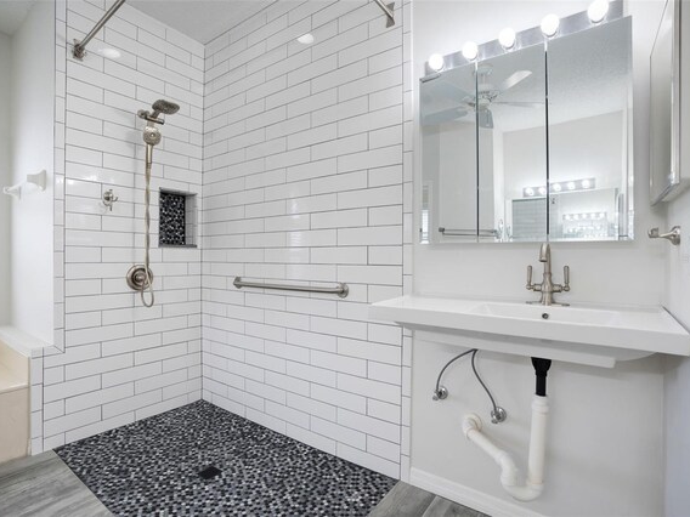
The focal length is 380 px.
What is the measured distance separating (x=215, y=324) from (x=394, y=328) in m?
1.50

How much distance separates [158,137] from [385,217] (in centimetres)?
157

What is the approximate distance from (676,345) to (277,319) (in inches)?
74.9

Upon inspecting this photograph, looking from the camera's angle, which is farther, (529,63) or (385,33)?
(385,33)

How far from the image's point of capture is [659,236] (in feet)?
3.97

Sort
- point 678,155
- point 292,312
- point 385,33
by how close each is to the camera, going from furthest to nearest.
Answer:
1. point 292,312
2. point 385,33
3. point 678,155

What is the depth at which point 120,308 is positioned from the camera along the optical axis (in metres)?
2.44

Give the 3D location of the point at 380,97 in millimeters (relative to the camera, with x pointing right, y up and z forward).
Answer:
(184, 834, 1962)

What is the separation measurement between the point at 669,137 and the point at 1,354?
367cm

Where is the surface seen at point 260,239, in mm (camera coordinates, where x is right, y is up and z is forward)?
(-558, 125, 2479)

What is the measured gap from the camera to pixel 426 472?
181 cm

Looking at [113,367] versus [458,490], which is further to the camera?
[113,367]

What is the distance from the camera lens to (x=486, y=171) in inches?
66.0

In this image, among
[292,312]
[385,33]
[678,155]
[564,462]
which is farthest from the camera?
[292,312]

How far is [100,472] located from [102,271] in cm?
114

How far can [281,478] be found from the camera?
1.88 meters

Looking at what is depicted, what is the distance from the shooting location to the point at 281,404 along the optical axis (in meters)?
2.37

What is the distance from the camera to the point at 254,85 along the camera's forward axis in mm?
2541

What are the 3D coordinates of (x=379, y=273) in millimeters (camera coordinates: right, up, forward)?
(177, -78, 1958)

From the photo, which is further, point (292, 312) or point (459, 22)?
point (292, 312)

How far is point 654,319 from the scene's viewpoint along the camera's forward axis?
1210 millimetres

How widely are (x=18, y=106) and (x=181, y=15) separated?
1.32 m

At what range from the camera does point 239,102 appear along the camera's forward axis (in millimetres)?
2638
